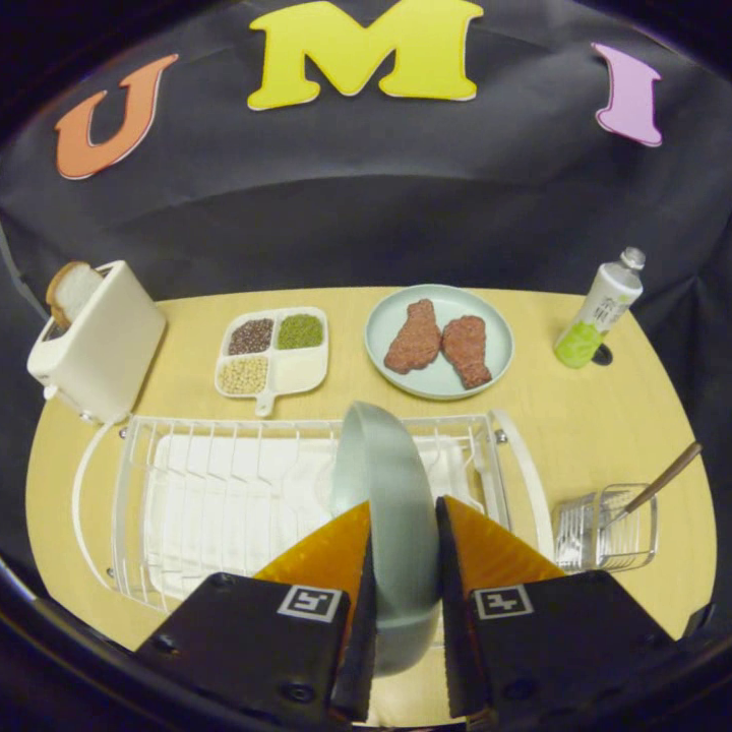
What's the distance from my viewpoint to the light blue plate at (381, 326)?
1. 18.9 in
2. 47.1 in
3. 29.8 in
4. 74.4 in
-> 1
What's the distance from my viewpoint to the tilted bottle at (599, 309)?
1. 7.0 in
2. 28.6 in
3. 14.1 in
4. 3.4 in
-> 3
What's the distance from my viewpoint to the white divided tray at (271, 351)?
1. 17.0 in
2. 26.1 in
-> 1
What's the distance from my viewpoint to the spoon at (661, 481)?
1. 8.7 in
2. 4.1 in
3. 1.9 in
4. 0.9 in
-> 1
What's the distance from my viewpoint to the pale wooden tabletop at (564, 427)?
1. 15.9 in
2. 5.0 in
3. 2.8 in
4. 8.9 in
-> 1
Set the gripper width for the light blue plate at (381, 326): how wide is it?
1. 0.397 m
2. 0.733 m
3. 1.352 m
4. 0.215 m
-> 4
